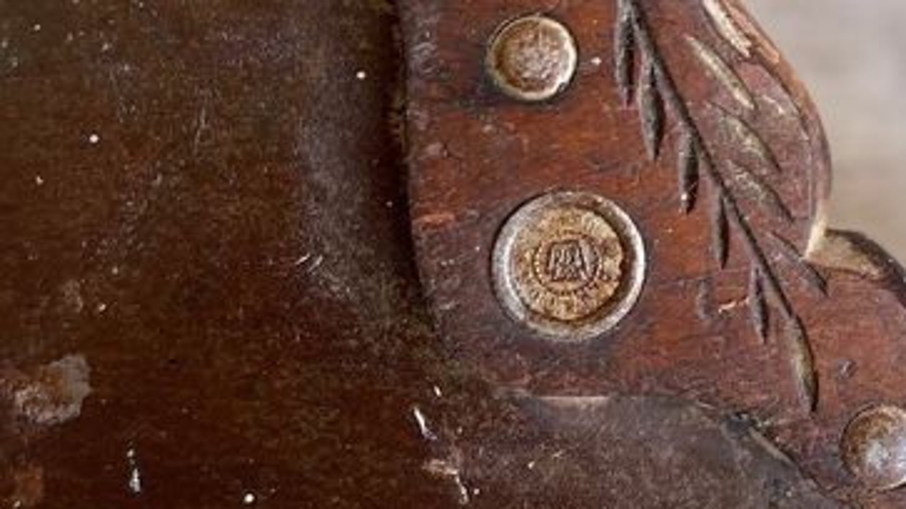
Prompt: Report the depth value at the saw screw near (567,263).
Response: 49.7 cm

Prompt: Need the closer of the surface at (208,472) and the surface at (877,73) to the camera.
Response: The surface at (208,472)

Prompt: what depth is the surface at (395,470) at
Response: 50.6 cm

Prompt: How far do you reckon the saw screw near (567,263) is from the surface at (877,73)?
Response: 16.2 cm

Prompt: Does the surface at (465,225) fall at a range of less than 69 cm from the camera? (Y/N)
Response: Y

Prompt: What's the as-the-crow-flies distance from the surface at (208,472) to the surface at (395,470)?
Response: 2.7 cm

